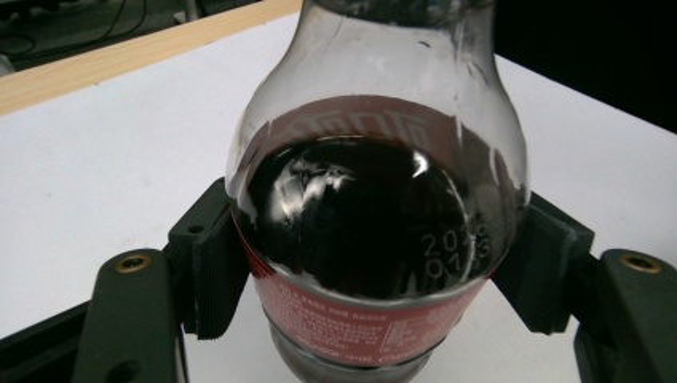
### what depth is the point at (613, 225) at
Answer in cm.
27.0 centimetres.

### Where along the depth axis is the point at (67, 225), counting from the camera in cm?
22.1 centimetres.

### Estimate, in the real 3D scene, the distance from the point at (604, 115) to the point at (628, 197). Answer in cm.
12.3 centimetres.

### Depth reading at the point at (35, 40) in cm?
130.3 centimetres.

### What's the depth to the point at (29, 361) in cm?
6.0 centimetres.

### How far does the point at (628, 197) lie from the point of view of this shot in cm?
29.2 centimetres.

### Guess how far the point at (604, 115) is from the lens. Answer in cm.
37.0 centimetres.

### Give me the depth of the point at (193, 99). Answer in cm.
31.3 centimetres.

